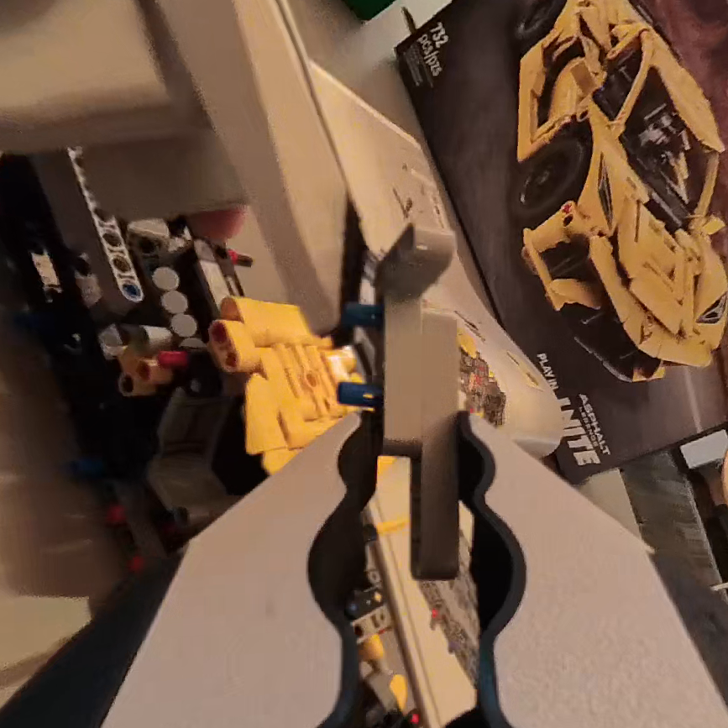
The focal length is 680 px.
Measured from the camera, the spot at (496, 636) is 0.076 meters away.
Measured from the camera, the spot at (542, 206) is 0.525 meters away.
Measured from the camera, the spot at (181, 259) is 0.238 meters away.
Measured from the camera, the spot at (39, 179) is 0.223 meters away.
